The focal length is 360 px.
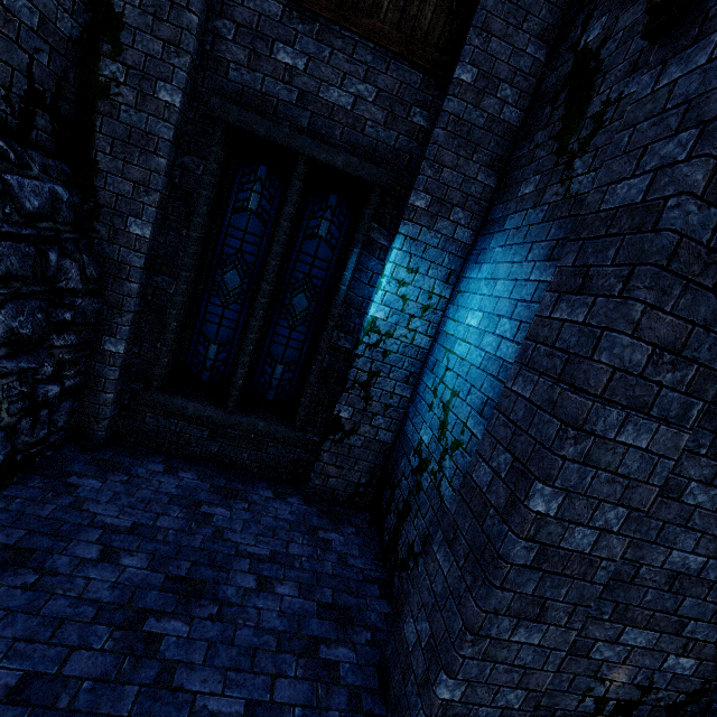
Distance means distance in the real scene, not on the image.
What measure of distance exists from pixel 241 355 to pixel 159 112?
2919 mm

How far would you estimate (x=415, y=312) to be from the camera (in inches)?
191

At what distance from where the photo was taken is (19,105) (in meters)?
3.38

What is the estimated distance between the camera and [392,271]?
4.69 m

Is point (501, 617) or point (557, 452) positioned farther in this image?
point (501, 617)

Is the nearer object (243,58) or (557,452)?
(557,452)

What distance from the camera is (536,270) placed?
3.35 meters

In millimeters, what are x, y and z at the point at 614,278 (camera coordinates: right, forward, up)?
(1484, 2078, 464)

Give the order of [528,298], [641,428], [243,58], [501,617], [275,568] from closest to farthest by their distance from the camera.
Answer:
[641,428] < [501,617] < [528,298] < [275,568] < [243,58]

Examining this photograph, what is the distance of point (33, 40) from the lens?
3.31 m

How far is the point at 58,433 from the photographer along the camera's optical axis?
4.43 metres

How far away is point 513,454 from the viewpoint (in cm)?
242

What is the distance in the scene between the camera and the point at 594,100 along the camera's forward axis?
3.29 metres

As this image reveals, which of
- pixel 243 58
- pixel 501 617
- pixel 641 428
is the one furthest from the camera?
pixel 243 58

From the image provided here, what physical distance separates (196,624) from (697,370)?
4.14m

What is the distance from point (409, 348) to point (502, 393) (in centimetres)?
229

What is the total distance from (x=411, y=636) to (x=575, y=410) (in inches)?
90.4

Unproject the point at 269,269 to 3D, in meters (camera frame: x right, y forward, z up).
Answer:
(-1.16, 4.67, 1.16)

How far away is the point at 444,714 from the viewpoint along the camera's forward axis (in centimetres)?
247

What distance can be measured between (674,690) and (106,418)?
6.67 metres

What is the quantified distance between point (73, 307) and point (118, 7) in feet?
10.4

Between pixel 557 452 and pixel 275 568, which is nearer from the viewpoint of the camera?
pixel 557 452

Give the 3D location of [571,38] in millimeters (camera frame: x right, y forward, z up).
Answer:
(2416, 4059, 3621)
